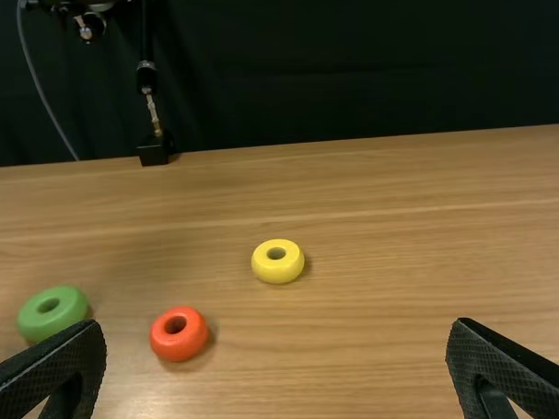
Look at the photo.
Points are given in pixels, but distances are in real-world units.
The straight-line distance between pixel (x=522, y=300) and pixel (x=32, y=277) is 46.2 cm.
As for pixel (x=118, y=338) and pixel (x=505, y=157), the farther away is pixel (x=505, y=157).
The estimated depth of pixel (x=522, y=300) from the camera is 28.8 cm.
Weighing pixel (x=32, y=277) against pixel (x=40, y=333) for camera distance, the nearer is pixel (x=40, y=333).
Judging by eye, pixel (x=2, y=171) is 62.7 cm from the camera.
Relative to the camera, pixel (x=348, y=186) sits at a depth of 47.1 cm.
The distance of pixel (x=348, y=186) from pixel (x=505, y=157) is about 23.1 cm.
